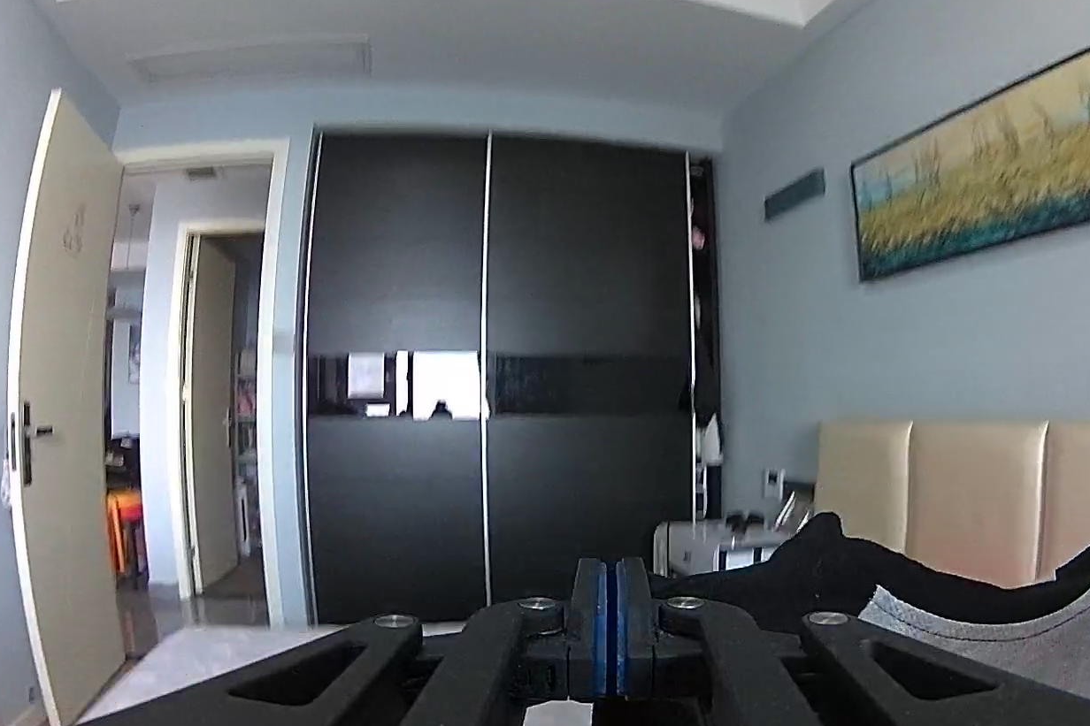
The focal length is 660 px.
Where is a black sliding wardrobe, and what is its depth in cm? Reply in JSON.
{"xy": [496, 374], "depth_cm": 270.7}
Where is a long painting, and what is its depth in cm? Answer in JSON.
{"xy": [1080, 135], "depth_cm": 112.2}
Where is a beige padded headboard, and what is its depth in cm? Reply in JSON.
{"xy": [1009, 489], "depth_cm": 132.9}
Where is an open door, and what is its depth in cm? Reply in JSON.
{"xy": [63, 401], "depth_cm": 178.6}
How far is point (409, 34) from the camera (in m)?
2.086
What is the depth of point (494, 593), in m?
2.682
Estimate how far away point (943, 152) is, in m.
1.580
